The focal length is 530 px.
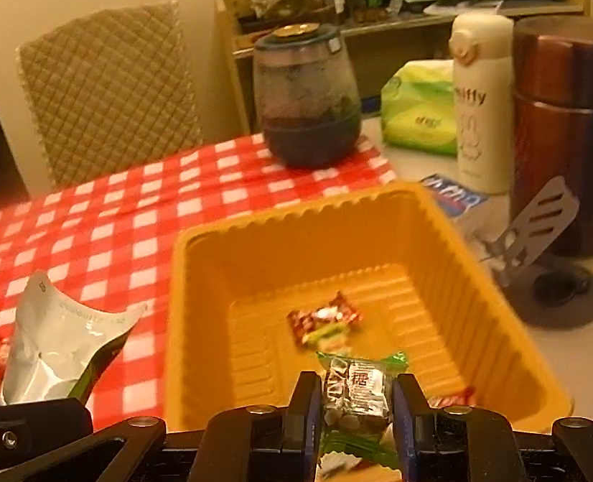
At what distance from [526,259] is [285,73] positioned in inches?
14.17

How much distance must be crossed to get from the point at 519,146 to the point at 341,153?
0.26 meters

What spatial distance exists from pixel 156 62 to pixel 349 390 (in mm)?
1253

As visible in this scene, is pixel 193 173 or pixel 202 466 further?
pixel 193 173

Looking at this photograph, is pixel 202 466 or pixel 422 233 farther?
pixel 422 233

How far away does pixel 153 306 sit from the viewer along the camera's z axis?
1.579 feet

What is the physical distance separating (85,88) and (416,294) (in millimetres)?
1095

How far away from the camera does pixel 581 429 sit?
8.0 centimetres

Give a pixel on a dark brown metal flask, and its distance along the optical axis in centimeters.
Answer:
[573, 128], 37.2 centimeters

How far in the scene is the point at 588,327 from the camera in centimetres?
36.2

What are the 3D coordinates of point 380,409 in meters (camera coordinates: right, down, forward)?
(0.020, 0.042, 0.128)

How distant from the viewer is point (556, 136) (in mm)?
384

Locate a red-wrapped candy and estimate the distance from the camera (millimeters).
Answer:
(324, 322), 407 millimeters

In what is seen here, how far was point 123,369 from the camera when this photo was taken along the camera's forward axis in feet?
1.37

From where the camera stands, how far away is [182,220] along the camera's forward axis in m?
0.61

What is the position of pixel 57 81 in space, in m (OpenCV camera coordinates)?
(-0.598, -0.393, 1.199)

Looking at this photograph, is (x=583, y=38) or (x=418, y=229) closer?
(x=583, y=38)

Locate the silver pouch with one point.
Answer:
(60, 343)

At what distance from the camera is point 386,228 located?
0.46 meters

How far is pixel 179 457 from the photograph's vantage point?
0.09 meters
